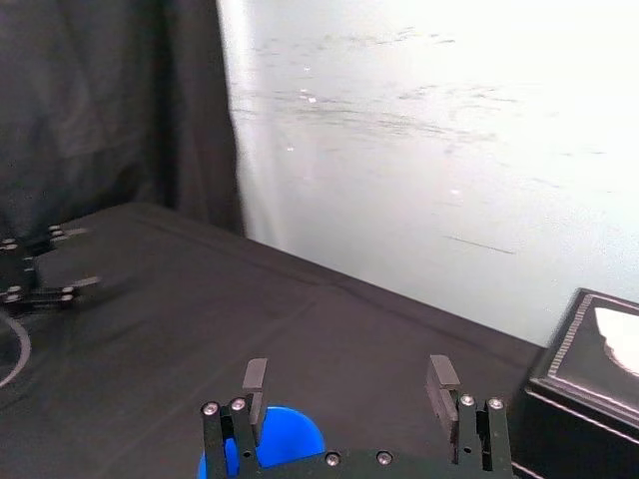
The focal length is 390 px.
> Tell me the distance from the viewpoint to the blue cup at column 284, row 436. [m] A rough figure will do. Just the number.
0.24
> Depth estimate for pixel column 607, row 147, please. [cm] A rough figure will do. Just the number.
50
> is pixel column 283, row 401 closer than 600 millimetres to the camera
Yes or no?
yes
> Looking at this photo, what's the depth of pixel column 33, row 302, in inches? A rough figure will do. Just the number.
14
